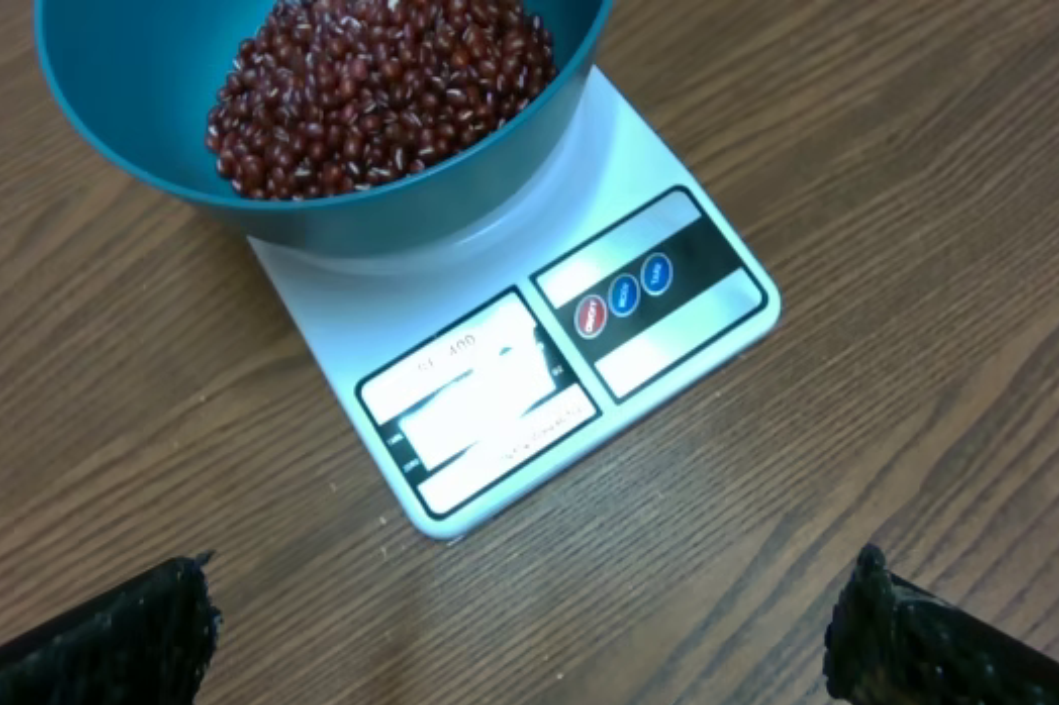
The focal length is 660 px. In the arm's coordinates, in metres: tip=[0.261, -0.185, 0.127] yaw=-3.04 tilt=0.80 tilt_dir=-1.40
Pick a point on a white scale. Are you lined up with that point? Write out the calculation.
White scale: pixel (502, 342)
Going straight down, the gripper lands at: (559, 600)
Error right in the image ≈ -0.019 m
Error up in the image ≈ 0.085 m
Image right, in the arm's axes = (cos(yaw), sin(yaw)) = (cos(-3.04), sin(-3.04)) = (-0.995, -0.101)
Image up, in the arm's axes = (-sin(yaw), cos(yaw)) = (0.101, -0.995)
Move = error right × image right + error up × image up = -0.019 × (-0.995, -0.101) + 0.085 × (0.101, -0.995) = (0.027, -0.083) m
Goal = tip + move = (0.261, -0.185) + (0.027, -0.083) = (0.288, -0.268) m
Distance to move = √(0.027² + (-0.083)²) = 0.087 m
Lined up (within 0.02 m)? 0.087 ≥ 0.02, so no
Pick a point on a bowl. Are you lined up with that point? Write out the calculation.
Bowl: pixel (134, 53)
Going straight down, the gripper lands at: (559, 600)
Error right in the image ≈ -0.136 m
Error up in the image ≈ 0.165 m
Image right, in the arm's axes = (cos(yaw), sin(yaw)) = (cos(-3.04), sin(-3.04)) = (-0.995, -0.101)
Image up, in the arm's axes = (-sin(yaw), cos(yaw)) = (0.101, -0.995)
Move = error right × image right + error up × image up = -0.136 × (-0.995, -0.101) + 0.165 × (0.101, -0.995) = (0.152, -0.150) m
Goal = tip + move = (0.261, -0.185) + (0.152, -0.150) = (0.413, -0.335) m
Distance to move = √(0.152² + (-0.150)²) = 0.214 m
Lined up (within 0.02 m)? 0.214 ≥ 0.02, so no
